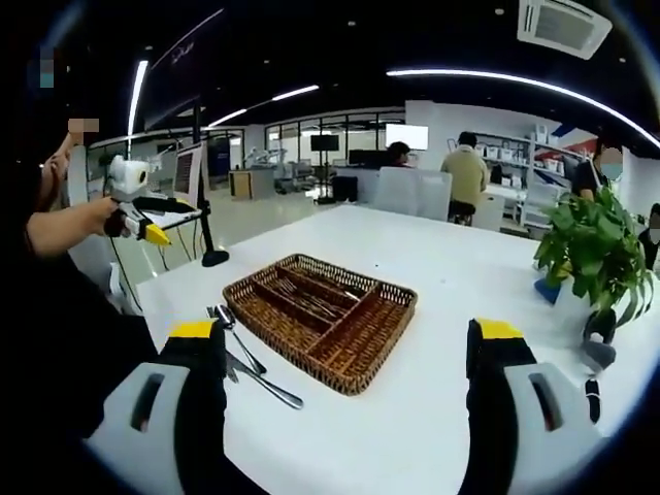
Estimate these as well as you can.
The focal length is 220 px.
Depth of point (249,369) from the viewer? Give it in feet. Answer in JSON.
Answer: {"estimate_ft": 0.9}
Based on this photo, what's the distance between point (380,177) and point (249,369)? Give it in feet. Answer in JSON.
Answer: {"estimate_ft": 3.9}
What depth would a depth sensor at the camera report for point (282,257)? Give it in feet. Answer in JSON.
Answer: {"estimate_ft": 2.2}
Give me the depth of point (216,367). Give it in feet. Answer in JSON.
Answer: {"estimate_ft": 0.2}
